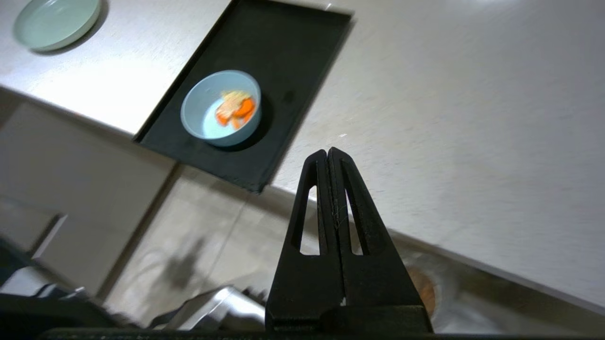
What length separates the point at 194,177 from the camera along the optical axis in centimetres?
146.9

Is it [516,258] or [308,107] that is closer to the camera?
[516,258]

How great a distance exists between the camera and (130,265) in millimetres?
1333

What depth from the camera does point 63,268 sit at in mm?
1055

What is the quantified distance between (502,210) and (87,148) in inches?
45.66

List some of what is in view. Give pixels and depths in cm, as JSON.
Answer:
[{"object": "dish", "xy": [207, 123], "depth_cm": 50.4}]

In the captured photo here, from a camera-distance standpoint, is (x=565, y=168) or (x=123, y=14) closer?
(x=565, y=168)

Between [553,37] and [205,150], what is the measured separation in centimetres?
59.3

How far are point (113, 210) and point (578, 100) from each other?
4.545 ft

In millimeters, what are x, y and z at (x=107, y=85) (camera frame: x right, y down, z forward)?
(-376, -163, 577)

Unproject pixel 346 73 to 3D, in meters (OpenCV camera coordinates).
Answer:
(0.071, -0.167, 0.520)

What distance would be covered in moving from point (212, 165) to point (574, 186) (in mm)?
501

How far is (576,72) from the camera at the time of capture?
46.2cm

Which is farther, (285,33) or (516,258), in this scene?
(285,33)

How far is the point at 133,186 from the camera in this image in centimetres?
124.0

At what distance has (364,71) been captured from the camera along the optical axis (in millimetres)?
518

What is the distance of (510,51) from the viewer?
1.621 ft

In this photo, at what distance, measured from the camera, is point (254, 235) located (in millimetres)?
1306
